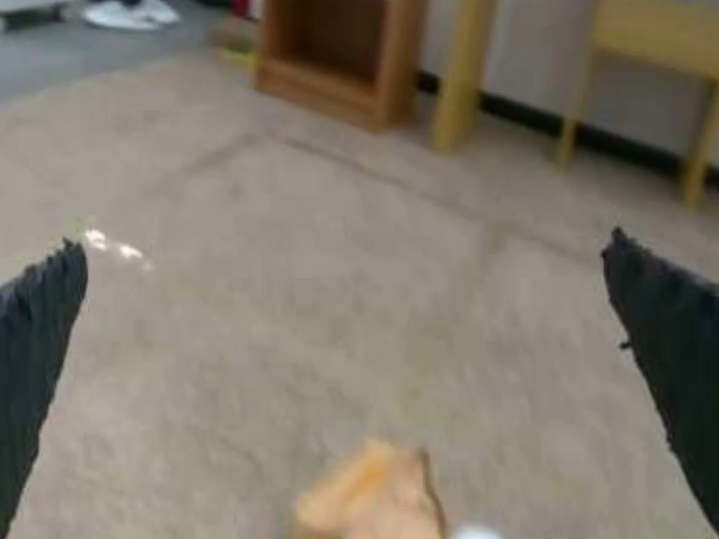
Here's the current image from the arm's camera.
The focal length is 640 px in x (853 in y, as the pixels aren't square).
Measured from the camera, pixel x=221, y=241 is 1137 mm away.
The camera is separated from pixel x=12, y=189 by 1134 mm.
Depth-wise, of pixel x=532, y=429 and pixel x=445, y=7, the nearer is pixel x=532, y=429.
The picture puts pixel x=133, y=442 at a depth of 732 mm.
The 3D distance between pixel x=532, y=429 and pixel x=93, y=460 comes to 572 mm.
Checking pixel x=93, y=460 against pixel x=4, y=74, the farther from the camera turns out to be pixel x=4, y=74.
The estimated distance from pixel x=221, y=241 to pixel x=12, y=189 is 404 mm.
